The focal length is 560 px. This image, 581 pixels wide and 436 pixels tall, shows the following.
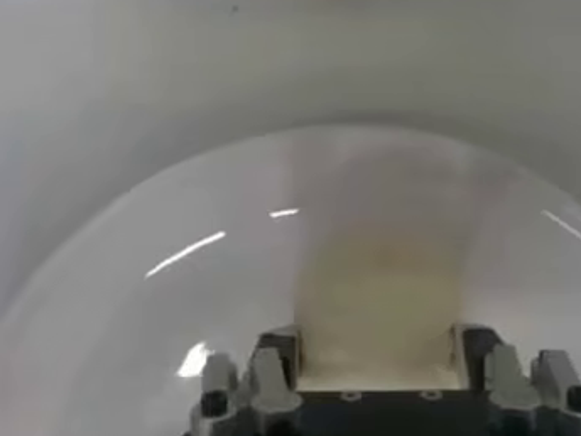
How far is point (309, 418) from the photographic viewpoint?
0.153m

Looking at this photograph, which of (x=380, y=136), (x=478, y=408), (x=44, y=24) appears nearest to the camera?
(x=478, y=408)

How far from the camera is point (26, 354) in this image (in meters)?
0.223

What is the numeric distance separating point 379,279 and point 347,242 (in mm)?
24

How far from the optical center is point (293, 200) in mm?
224

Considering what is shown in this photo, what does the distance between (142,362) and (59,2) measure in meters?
0.152

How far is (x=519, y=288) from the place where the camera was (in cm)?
23.2

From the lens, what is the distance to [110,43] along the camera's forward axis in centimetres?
24.1

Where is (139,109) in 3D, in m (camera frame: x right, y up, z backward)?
(-0.063, 0.046, -0.241)

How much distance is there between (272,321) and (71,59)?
13.8 cm

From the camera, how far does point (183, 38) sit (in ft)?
0.788

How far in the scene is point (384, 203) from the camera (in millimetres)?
225

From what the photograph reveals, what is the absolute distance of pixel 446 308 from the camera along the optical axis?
0.240 metres

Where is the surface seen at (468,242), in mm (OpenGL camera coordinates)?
(75, -10, -228)

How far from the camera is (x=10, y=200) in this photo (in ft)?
0.800

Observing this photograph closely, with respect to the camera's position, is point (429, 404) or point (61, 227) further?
point (61, 227)

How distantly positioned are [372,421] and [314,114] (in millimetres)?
135

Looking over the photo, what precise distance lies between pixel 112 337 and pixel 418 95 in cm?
16.2

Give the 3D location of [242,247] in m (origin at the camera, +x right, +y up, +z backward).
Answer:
(-0.019, -0.012, -0.227)

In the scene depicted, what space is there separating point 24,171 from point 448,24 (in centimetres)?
19.1

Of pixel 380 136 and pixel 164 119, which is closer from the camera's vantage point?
pixel 380 136

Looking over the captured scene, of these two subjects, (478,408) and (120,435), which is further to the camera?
(120,435)

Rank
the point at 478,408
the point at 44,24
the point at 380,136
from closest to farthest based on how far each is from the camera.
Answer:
the point at 478,408 < the point at 380,136 < the point at 44,24
